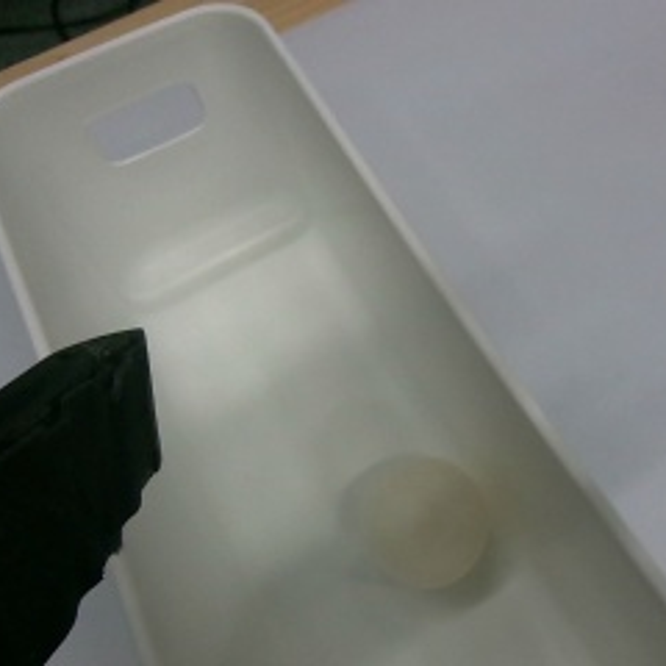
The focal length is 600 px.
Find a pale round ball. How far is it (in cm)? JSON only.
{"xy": [414, 523], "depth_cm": 21.2}
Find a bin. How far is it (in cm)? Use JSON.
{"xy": [226, 320], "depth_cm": 25.1}
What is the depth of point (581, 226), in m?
0.260
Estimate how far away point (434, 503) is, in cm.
21.4
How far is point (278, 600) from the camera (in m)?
0.204
